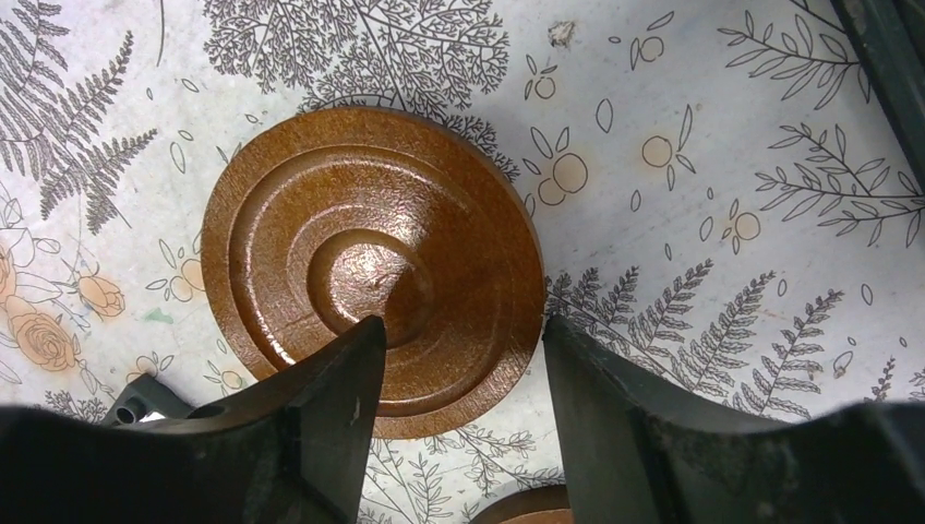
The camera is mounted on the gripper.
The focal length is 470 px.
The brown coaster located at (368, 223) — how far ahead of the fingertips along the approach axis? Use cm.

1.8

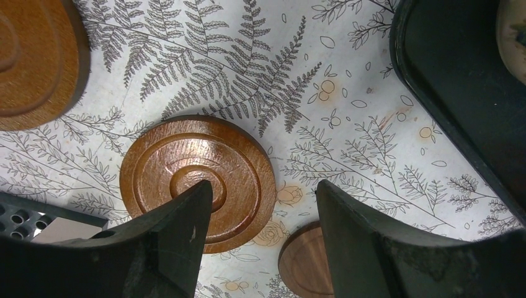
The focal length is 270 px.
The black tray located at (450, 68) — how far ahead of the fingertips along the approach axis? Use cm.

6.6

